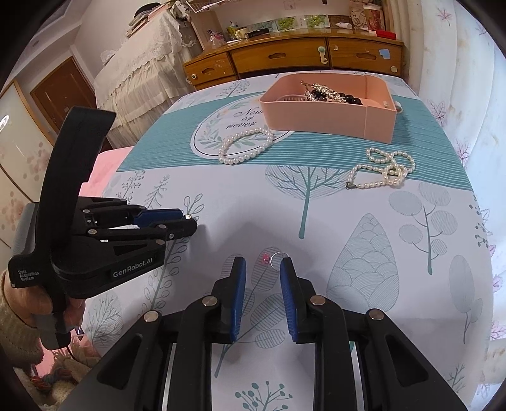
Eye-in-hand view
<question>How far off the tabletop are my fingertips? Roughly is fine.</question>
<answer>3 cm</answer>
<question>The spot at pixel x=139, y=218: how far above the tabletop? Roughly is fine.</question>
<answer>5 cm</answer>
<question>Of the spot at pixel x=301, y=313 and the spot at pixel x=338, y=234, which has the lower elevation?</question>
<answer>the spot at pixel x=338, y=234</answer>
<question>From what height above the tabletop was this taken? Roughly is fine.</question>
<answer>15 cm</answer>
